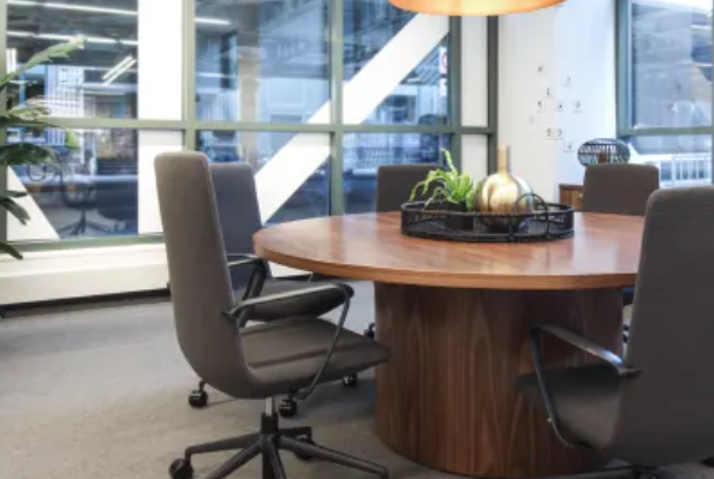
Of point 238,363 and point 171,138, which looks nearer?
point 238,363

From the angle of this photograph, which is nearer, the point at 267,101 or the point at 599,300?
the point at 599,300

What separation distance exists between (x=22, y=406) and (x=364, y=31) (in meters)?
4.48

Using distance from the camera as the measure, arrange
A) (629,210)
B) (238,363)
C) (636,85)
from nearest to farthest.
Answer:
(238,363) < (629,210) < (636,85)

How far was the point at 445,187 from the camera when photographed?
300cm

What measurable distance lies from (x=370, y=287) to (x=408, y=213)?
336 centimetres

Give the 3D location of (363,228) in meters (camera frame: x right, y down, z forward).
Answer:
(0.03, -0.04, 3.04)

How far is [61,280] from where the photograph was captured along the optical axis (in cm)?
534

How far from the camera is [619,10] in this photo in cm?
665

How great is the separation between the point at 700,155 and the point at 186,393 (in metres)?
4.56

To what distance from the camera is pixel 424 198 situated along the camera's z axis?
4166 millimetres

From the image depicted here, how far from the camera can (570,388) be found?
1.91 m

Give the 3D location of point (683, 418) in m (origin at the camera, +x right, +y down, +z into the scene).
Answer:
(0.68, 0.38, 1.55)

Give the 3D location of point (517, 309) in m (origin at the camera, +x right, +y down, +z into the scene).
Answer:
(0.50, 0.22, 2.32)

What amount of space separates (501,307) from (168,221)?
1.01 m

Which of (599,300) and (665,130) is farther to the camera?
(665,130)

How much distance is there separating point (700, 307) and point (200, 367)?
4.10ft

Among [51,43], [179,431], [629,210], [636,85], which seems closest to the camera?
[179,431]

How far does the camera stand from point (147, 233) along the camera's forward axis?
5.80 m

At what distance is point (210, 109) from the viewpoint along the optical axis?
600 cm

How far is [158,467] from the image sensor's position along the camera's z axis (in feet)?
8.37

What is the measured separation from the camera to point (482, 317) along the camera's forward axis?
2.34 m

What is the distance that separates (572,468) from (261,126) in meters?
4.32
